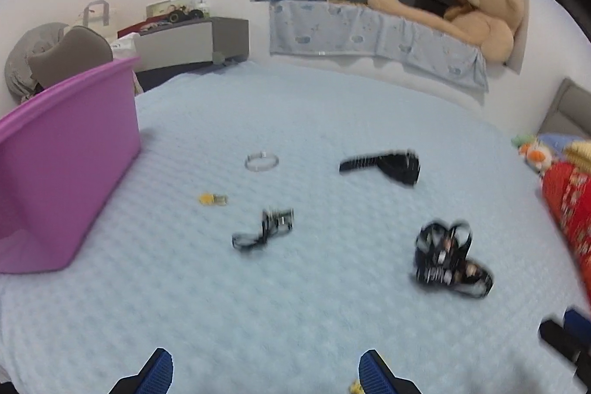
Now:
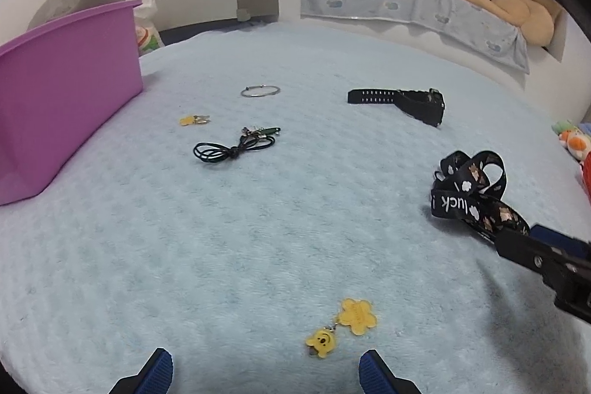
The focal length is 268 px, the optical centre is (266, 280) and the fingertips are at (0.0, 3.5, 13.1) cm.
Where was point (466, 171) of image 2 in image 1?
[441, 246]
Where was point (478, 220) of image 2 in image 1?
[450, 281]
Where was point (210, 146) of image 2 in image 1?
[246, 238]
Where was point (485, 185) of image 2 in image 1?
[455, 251]
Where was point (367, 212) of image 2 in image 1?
[373, 289]
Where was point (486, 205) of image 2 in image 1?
[455, 265]
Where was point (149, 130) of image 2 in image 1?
[171, 209]
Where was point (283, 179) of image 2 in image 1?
[306, 265]
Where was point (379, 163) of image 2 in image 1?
[374, 239]
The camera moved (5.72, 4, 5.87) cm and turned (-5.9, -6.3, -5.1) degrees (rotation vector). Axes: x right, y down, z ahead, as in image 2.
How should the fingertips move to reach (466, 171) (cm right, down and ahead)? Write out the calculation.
Same point in image 1: (441, 246)
Lens distortion: too large to triangulate
Estimated depth ~ 14.4 cm
Right of the camera ~ 14.8 cm
Down from the camera ~ -8.1 cm
From the fingertips = (right, down, depth) - fingertips = (14.8, -8.1, 14.4) - (0.0, 3.5, 13.1) = (14.8, -11.6, 1.3) cm
Between the fingers? no
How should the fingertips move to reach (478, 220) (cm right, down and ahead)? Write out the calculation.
Same point in image 1: (450, 281)
Lens distortion: too large to triangulate
Estimated depth ~ 14.2 cm
Right of the camera ~ 15.0 cm
Down from the camera ~ -4.3 cm
From the fingertips = (right, down, depth) - fingertips = (15.0, -4.3, 14.2) - (0.0, 3.5, 13.1) = (15.0, -7.8, 1.1) cm
Between the fingers? no
